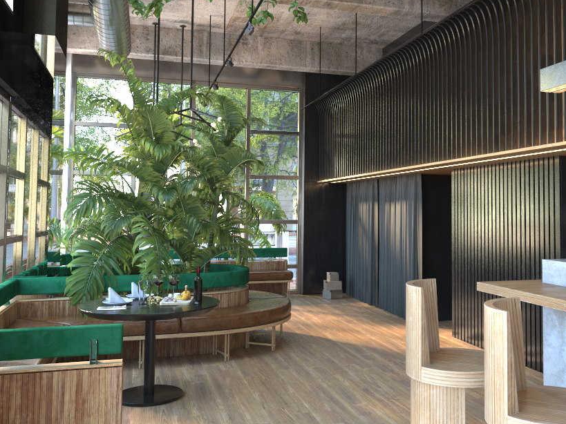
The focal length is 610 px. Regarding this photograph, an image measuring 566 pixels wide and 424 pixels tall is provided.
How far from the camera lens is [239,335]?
22.8 ft

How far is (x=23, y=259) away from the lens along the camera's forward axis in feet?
20.9

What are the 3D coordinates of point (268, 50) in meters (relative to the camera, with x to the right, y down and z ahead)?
(-0.25, -2.73, 10.33)

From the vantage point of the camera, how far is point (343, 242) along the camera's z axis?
11.3 m

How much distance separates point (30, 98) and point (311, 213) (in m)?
5.81

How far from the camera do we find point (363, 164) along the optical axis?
29.3ft

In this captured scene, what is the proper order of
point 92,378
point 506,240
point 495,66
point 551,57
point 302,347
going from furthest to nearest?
point 302,347 > point 506,240 > point 495,66 > point 551,57 > point 92,378

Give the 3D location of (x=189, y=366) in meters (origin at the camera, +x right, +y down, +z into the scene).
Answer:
(-0.89, 1.49, 6.15)

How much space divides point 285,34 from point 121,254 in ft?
16.9

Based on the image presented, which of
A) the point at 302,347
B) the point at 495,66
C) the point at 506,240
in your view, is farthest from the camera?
the point at 302,347

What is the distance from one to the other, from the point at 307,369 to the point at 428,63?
363cm

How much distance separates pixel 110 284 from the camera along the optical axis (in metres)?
6.43

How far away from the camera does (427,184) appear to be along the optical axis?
328 inches

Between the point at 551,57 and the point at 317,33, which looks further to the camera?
the point at 317,33

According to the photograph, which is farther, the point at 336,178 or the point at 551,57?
the point at 336,178

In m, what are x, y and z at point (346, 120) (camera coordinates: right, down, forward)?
(1.01, -1.47, 9.72)

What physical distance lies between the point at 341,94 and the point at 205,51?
2.35m

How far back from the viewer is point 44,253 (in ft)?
21.0

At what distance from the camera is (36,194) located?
21.0ft

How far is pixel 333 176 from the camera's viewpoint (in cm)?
1041

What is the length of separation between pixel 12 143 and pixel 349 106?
199 inches

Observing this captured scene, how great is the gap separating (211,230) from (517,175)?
10.7 ft

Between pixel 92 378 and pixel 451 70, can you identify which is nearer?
pixel 92 378
